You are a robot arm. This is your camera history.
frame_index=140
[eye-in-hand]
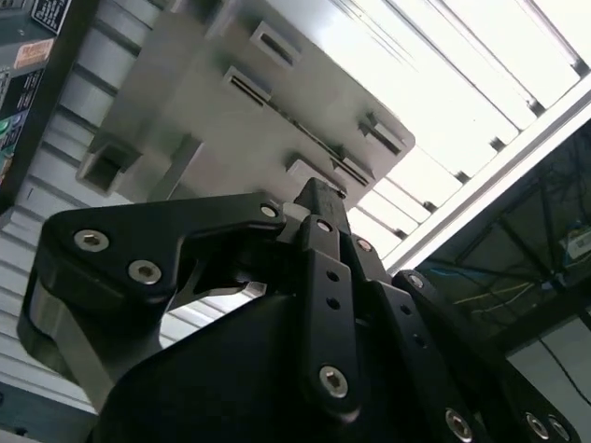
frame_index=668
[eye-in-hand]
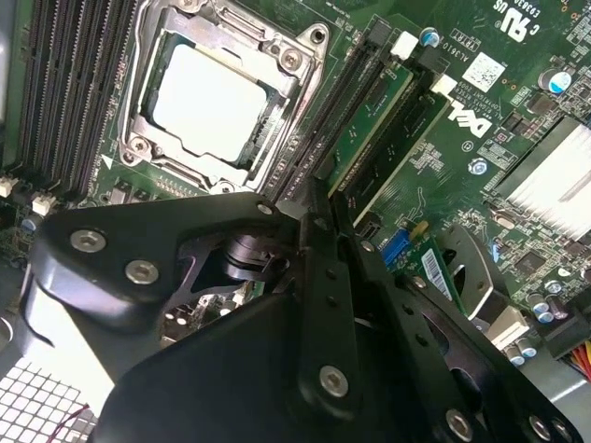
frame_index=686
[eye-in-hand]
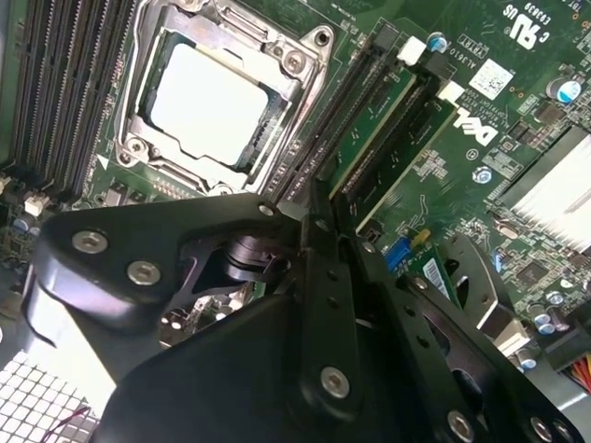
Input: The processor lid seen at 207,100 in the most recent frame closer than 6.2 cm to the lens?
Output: nope
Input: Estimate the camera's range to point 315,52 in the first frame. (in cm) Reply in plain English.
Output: Measured from the camera, point 315,52 in the first frame is 27.5 cm away.
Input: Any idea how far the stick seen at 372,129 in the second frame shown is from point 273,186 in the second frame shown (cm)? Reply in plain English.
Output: The stick seen at 372,129 in the second frame shown and point 273,186 in the second frame shown are 5.9 cm apart.
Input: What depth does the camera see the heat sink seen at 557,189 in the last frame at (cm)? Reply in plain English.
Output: From the lens, the heat sink seen at 557,189 in the last frame is about 15.4 cm away.
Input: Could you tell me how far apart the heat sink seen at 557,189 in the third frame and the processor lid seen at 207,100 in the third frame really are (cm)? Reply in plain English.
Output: The processor lid seen at 207,100 in the third frame lies at a distance from the heat sink seen at 557,189 in the third frame of about 15.2 cm.
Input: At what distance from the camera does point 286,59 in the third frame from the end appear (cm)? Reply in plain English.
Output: From where the picture was taken, point 286,59 in the third frame from the end is about 26.2 cm away.
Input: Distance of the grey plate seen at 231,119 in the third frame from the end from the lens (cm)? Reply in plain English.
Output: From where the picture was taken, the grey plate seen at 231,119 in the third frame from the end is about 30.1 cm away.
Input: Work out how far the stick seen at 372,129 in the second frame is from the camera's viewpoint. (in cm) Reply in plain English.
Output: Seen from the camera, the stick seen at 372,129 in the second frame lies at a depth of 15.0 cm.
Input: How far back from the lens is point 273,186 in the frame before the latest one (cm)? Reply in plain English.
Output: Looking through the camera, point 273,186 in the frame before the latest one is about 18.6 cm away.
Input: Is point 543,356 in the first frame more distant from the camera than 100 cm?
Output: yep
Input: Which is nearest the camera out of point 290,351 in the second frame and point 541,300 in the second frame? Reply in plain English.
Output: Of point 290,351 in the second frame and point 541,300 in the second frame, the lower depth value goes to point 290,351 in the second frame.
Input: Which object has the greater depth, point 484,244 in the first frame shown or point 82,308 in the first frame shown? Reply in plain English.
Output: Of point 484,244 in the first frame shown and point 82,308 in the first frame shown, the more distant from the viewpoint is point 484,244 in the first frame shown.
